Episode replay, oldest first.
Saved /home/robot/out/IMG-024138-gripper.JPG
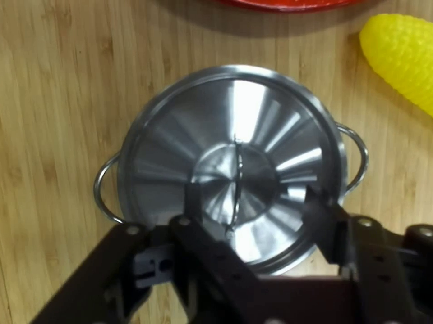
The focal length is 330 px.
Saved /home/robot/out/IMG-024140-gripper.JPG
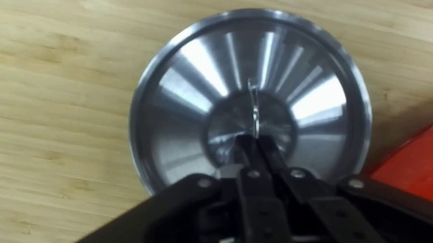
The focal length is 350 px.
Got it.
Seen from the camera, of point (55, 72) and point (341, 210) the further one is point (55, 72).
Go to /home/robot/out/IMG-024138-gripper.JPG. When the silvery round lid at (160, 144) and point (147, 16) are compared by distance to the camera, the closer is the silvery round lid at (160, 144).
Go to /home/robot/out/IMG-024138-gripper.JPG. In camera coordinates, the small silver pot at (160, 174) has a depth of 6 inches.
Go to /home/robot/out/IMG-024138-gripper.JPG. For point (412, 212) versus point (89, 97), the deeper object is point (412, 212).
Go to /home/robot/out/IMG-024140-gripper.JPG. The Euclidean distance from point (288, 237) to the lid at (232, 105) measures 4 inches.
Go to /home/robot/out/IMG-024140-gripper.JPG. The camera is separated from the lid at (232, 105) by 7 inches.
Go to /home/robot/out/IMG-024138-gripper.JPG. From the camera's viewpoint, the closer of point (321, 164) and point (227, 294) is point (227, 294).
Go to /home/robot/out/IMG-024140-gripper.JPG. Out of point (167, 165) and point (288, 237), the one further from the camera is point (167, 165).
